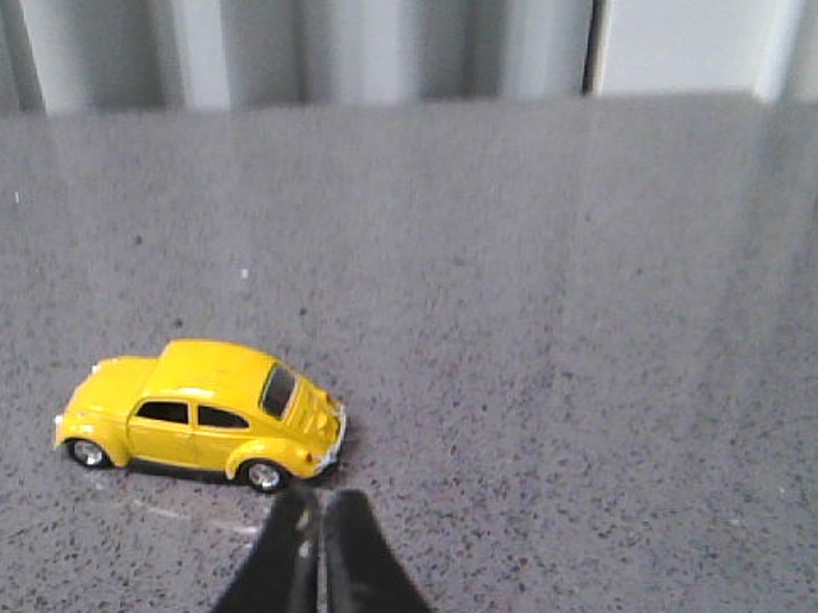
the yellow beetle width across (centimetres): 4.8
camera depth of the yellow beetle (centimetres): 29.3
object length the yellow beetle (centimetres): 10.4
